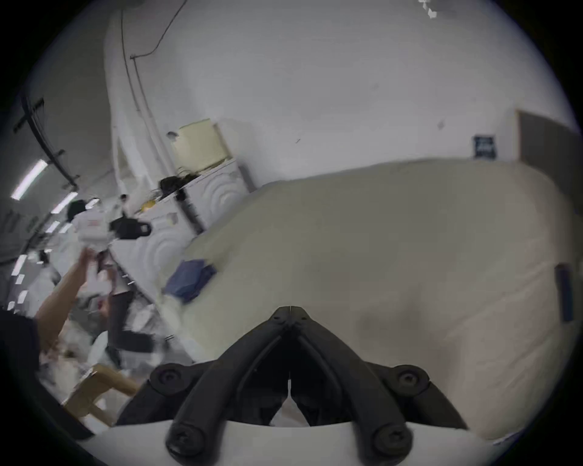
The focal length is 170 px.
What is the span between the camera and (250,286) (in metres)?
0.45

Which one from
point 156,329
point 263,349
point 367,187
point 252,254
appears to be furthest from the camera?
point 156,329

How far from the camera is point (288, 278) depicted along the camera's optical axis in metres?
0.42

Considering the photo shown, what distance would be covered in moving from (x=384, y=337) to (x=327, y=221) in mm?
420

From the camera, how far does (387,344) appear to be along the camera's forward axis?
0.20m

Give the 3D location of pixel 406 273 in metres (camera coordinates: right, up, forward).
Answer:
(0.233, -0.082, 0.296)

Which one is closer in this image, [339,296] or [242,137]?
[339,296]

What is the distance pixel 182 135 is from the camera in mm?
1120

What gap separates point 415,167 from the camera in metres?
0.71

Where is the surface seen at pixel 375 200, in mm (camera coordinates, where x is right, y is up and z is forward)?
(303, 118, 570)

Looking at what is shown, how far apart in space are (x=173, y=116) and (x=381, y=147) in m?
2.41

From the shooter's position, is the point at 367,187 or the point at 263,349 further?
the point at 367,187

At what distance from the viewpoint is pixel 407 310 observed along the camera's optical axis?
23.6cm

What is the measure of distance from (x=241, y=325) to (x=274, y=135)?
1.30 meters

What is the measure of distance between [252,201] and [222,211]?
314 mm

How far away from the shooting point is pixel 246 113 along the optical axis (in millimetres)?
1182

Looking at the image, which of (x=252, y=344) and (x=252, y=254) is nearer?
(x=252, y=344)

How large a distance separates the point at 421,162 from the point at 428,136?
0.631ft

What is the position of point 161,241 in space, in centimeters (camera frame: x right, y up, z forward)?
(-86.2, -5.4, 93.2)

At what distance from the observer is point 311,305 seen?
1.092 ft

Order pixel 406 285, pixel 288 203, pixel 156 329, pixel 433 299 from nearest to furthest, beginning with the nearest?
pixel 433 299
pixel 406 285
pixel 288 203
pixel 156 329

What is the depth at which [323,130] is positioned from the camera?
1.01m

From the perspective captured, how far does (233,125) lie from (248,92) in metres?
0.36
